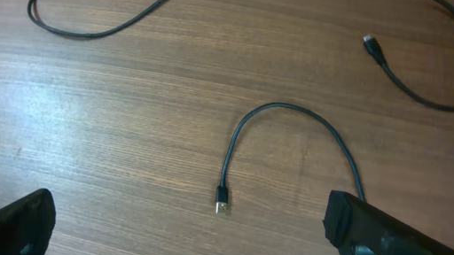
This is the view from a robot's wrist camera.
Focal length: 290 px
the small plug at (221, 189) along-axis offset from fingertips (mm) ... 203
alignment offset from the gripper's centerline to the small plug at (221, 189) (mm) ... right 32; down 175
